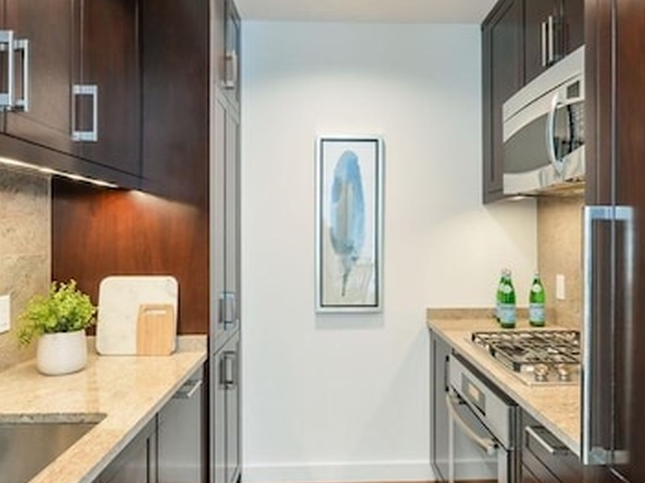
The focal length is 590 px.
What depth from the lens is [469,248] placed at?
10.7ft

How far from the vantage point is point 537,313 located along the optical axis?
2.98m

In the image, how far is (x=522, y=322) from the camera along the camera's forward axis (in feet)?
10.4

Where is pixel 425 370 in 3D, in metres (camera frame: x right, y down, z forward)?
(0.58, 0.72, 3.28)

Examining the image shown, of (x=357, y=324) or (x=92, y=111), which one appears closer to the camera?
(x=92, y=111)

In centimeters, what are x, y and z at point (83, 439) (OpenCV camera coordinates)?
(-54, 45, 135)

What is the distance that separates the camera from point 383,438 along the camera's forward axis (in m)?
3.28

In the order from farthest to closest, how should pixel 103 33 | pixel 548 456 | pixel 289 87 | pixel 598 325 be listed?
1. pixel 289 87
2. pixel 103 33
3. pixel 548 456
4. pixel 598 325

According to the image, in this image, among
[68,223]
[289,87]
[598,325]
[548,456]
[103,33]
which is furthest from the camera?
[289,87]

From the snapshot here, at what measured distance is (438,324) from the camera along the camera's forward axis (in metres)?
3.21

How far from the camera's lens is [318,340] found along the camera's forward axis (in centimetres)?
327

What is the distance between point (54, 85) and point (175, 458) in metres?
1.21

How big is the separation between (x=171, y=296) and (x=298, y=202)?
110 cm

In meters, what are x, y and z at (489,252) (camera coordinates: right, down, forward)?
(0.94, 0.06, 3.27)

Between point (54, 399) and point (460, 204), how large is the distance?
2.31 m

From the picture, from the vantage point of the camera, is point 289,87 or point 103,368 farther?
point 289,87

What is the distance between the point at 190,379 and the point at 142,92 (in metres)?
1.14

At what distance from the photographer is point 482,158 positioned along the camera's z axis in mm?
3271

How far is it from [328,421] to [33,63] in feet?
7.93

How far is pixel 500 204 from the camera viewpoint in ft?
10.6

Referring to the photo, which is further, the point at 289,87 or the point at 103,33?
the point at 289,87

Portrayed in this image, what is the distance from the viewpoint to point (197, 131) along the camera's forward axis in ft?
7.78

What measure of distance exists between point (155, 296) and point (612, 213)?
1.76 metres
